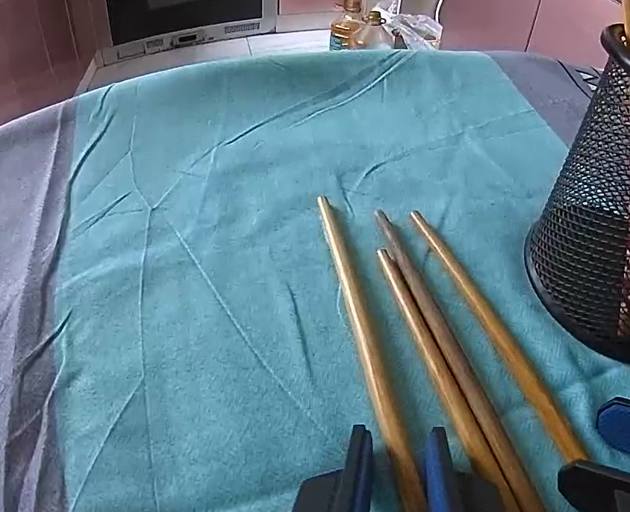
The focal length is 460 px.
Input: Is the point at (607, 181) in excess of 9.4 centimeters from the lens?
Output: Yes
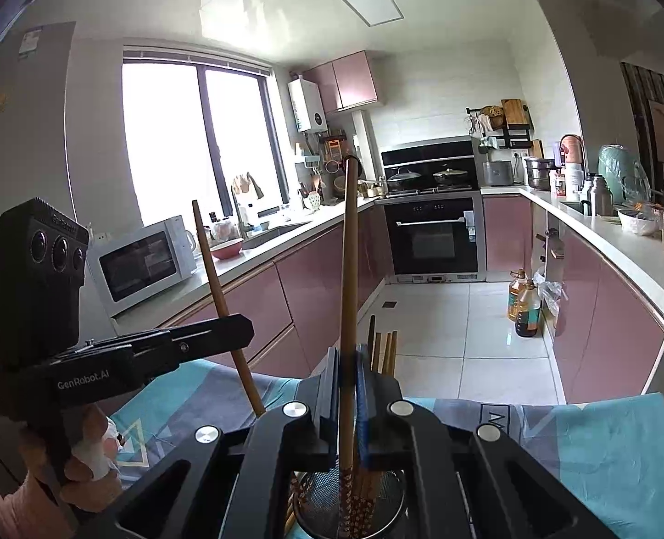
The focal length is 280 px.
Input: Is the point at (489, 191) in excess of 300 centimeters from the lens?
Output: No
